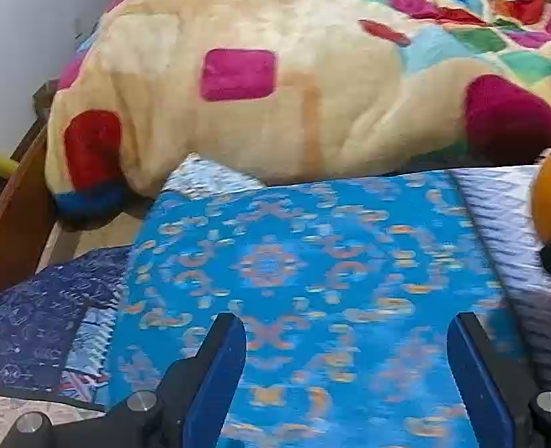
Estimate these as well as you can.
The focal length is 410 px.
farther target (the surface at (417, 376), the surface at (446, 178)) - the surface at (446, 178)
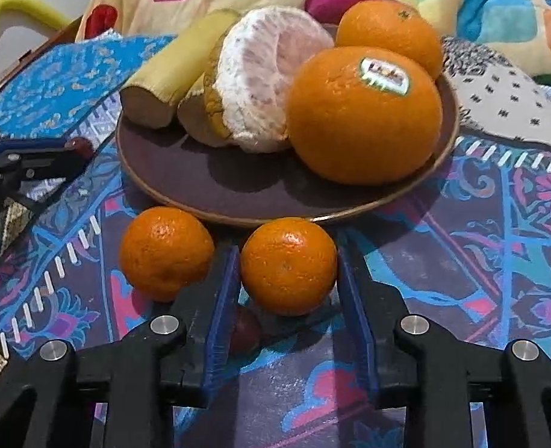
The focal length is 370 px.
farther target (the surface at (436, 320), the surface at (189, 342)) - the surface at (436, 320)
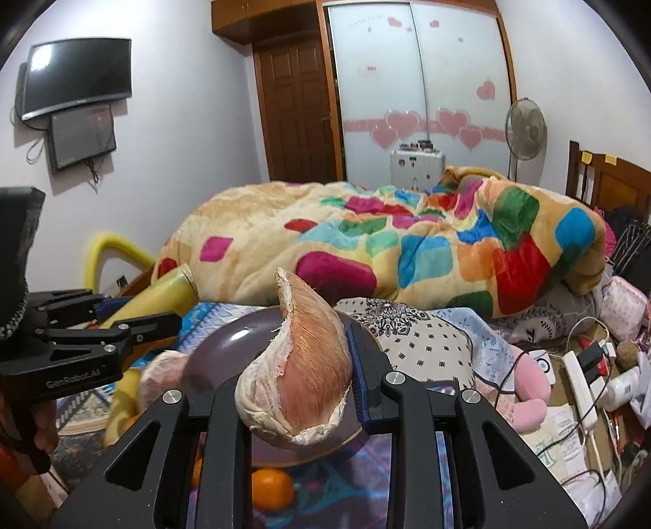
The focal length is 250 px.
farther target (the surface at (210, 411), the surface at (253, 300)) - the surface at (253, 300)
